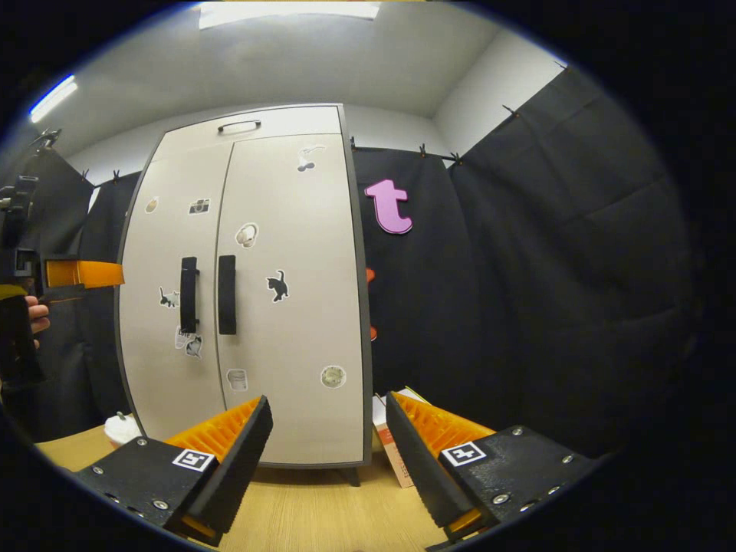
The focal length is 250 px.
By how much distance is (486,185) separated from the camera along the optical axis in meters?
0.95

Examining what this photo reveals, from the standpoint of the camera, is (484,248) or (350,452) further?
(484,248)

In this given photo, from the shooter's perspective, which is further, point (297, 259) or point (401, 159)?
point (401, 159)

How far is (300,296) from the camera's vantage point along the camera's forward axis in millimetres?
395

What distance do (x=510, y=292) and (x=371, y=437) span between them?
760 millimetres

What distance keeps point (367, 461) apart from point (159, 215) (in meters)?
0.74

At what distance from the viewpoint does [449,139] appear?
1765mm

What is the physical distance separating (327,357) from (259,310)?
0.482 feet

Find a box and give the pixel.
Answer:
(386, 440)

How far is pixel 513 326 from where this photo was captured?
0.81 m

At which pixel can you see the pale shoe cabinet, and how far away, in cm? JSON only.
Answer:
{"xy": [284, 307], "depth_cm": 38.5}

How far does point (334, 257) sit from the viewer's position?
16.48 inches

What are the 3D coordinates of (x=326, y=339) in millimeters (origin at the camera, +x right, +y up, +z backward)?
(-66, -120, -391)

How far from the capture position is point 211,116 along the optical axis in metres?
0.44

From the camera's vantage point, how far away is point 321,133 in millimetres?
481

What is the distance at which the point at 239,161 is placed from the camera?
0.42 meters

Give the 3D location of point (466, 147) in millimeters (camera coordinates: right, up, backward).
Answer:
(833, 1132, -1589)

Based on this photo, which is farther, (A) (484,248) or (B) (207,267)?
(A) (484,248)

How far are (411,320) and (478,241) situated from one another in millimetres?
493
